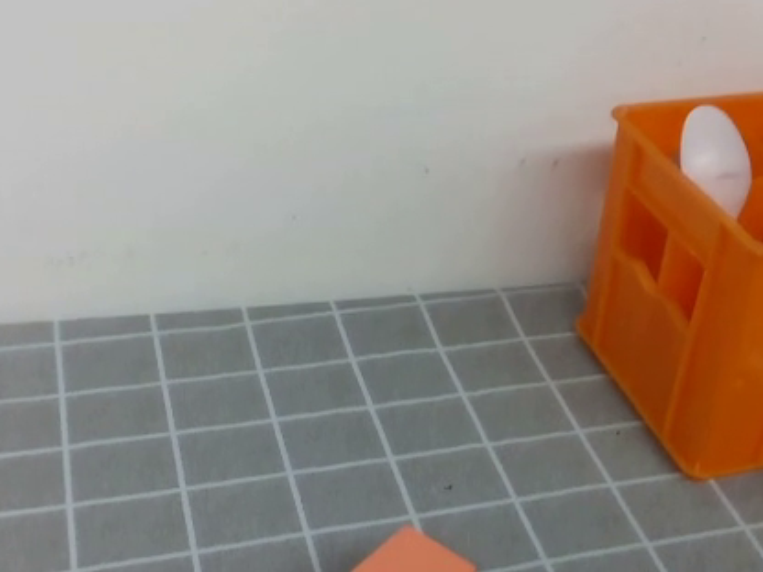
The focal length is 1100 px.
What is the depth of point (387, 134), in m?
0.616
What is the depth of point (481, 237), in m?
0.673
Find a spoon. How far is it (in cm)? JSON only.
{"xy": [712, 156], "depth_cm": 52.1}
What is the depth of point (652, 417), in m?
0.584
